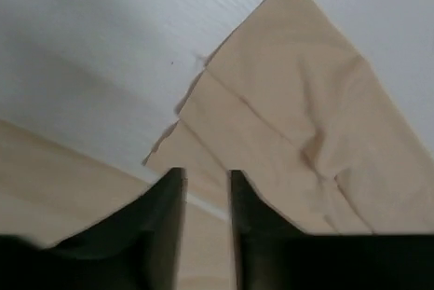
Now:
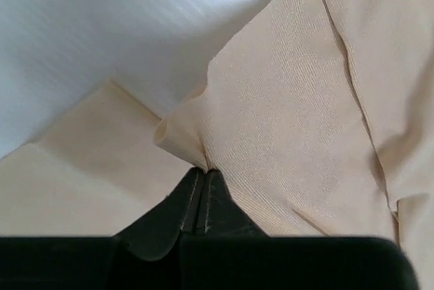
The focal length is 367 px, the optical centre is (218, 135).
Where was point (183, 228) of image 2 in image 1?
on the gripper
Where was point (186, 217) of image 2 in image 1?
on the gripper
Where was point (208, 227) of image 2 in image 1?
on the gripper
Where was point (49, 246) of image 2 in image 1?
on the gripper
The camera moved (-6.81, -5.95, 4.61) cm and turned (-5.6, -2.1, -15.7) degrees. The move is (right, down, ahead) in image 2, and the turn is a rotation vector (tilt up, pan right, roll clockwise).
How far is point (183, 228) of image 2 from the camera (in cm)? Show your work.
In image 1: it moves with the camera, so can't triangulate
Depth ≈ 8.6 cm
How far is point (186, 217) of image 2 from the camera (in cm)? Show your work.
In image 1: it moves with the camera, so can't triangulate
Depth ≈ 9.3 cm
